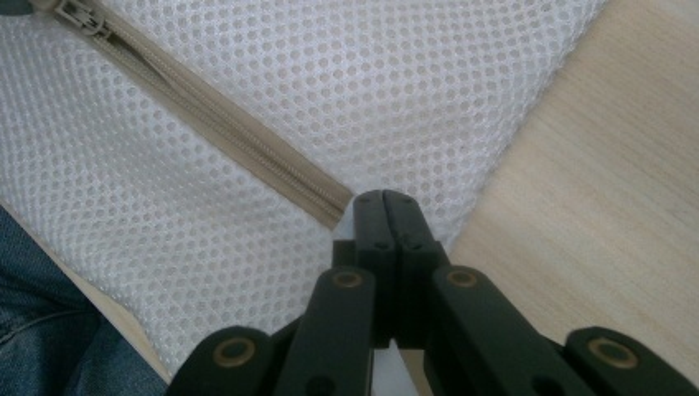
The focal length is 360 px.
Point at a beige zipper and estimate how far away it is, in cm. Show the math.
Pixel: (223, 124)
Edge pixels: (180, 115), (205, 82)
Size in pixels = √((205 - 180)² + (115 - 82)²) = 41 px
Actual size ≈ 1.4 cm
Distance from the camera = focal length × actual size / size in pixels = 360 × 1.4 / 41 = 12.3 cm
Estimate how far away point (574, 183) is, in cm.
11.0
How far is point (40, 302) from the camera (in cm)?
21.4
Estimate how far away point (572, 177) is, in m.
0.11
